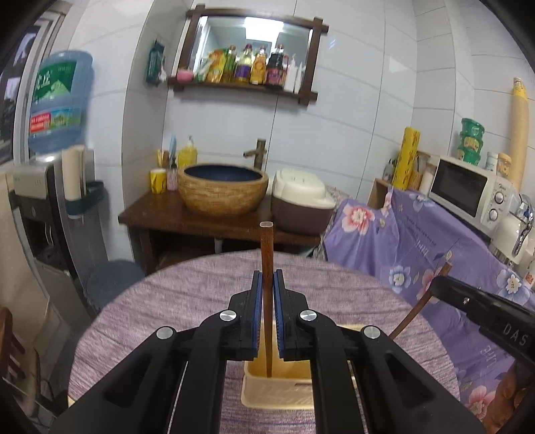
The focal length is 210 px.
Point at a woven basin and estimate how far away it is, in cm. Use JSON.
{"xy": [218, 190], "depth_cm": 67.8}
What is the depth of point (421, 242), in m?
0.74
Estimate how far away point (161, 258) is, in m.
0.85
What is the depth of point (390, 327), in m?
0.38
